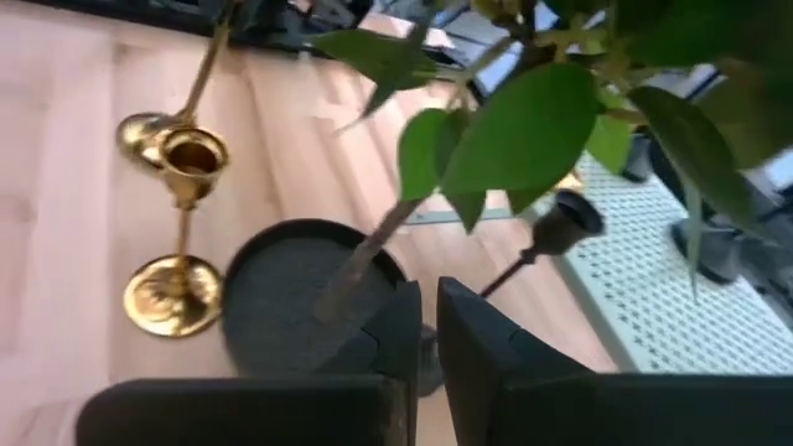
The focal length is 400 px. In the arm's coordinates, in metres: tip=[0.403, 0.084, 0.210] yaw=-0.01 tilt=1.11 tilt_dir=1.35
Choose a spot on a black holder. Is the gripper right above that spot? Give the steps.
Black holder: at (544, 242)
Where the gripper would land: (431, 293)
Offset right in the image ≈ 0.099 m
Offset up in the image ≈ 0.081 m
Image right, in the arm's axes = (cos(yaw), sin(yaw)) = (cos(-0.01), sin(-0.01)) = (1.000, -0.010)
Image up, in the arm's axes = (-sin(yaw), cos(yaw)) = (0.010, 1.000)
Move = offset right × image right + offset up × image up = 0.099 × (1.000, -0.010) + 0.081 × (0.010, 1.000) = (0.100, 0.080) m
New position = tip + move = (0.403, 0.084) + (0.100, 0.080) = (0.503, 0.164) m
Length of the move = √(0.100² + 0.080²) = 0.128 m
Lined up (within 0.02 m)? 0.128 ≥ 0.02, so no
